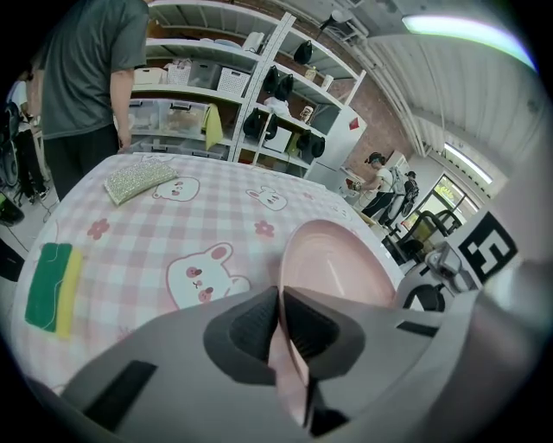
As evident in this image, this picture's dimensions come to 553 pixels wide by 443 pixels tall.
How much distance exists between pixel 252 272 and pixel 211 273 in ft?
0.154

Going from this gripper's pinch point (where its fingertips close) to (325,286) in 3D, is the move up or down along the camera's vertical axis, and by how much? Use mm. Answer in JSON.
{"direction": "down", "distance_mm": 33}

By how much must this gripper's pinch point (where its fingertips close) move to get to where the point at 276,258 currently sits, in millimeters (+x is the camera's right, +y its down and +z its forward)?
(-6, -3, 66)

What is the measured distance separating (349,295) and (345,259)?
5.6 centimetres

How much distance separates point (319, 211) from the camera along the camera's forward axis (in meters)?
0.331

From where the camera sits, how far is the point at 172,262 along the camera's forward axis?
0.115 m

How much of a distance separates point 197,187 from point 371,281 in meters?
0.337

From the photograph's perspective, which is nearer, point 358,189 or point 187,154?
point 187,154

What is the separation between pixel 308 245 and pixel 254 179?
8.73 inches

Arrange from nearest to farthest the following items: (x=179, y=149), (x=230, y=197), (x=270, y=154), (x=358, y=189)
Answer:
(x=230, y=197)
(x=179, y=149)
(x=270, y=154)
(x=358, y=189)

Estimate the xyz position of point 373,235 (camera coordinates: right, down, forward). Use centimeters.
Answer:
(33.6, 4.7, 38.3)

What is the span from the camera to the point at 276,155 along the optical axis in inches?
55.43

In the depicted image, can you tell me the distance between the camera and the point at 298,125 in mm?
1175

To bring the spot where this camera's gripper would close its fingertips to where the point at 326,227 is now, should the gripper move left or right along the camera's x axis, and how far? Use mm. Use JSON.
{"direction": "right", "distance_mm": 66}

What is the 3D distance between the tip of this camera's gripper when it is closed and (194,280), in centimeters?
9.1

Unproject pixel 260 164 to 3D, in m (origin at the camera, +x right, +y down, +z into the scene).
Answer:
(-0.203, -0.770, 1.659)

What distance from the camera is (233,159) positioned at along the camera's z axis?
4.206 ft

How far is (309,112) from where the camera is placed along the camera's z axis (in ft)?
3.630

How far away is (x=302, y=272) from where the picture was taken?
0.155m

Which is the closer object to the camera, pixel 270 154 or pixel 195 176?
pixel 195 176

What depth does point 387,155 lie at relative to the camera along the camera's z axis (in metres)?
2.446

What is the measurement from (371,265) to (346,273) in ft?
0.156

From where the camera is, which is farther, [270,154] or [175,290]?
[270,154]

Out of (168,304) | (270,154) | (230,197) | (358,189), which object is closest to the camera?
(168,304)

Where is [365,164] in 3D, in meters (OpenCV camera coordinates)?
(2.100, -1.335, 2.533)

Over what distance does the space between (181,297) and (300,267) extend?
133 mm

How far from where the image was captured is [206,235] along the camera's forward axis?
157mm
